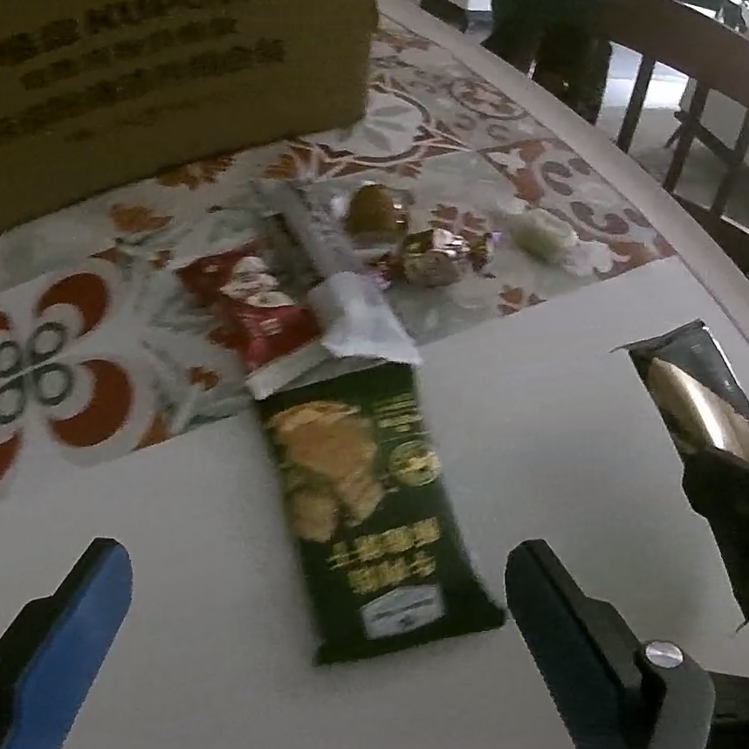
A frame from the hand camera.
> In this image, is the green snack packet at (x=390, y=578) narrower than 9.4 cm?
yes
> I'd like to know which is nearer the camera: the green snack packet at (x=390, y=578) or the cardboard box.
green snack packet
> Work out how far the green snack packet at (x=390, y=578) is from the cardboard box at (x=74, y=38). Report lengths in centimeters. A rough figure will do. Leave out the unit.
22
